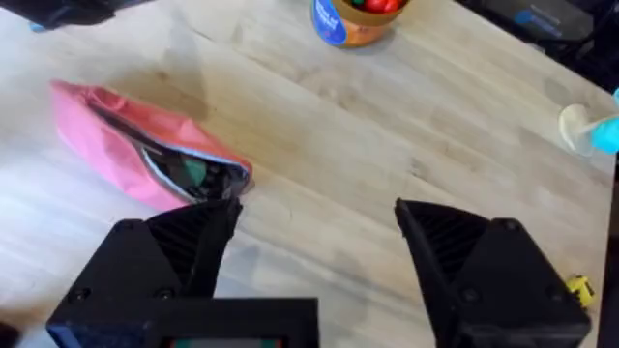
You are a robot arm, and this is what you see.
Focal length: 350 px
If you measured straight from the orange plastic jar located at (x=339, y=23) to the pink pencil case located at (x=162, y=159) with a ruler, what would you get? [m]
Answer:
approx. 0.301 m
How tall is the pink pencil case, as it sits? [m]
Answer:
approx. 0.101 m
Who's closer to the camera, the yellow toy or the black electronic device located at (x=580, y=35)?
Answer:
the yellow toy
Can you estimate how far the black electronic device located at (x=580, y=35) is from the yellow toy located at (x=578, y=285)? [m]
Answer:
approx. 2.026 m
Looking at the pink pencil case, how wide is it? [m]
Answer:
approx. 0.097 m
